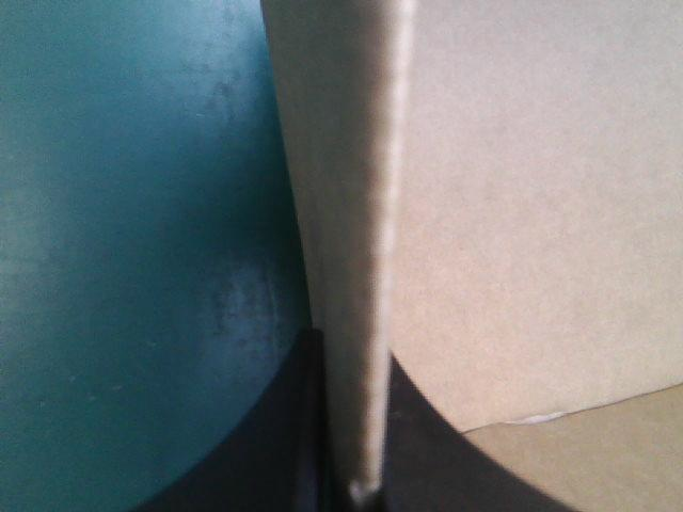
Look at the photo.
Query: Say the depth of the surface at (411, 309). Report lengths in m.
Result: It's roughly 0.224 m from the lens.
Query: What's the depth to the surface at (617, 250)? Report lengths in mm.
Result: Approximately 245 mm.
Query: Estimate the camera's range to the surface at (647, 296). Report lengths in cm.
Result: Looks like 25.4 cm.
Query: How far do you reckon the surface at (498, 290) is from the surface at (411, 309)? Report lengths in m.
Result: Estimated: 0.042 m.
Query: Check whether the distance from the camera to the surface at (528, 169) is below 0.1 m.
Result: No.
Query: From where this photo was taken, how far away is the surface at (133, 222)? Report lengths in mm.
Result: It's roughly 196 mm from the lens.
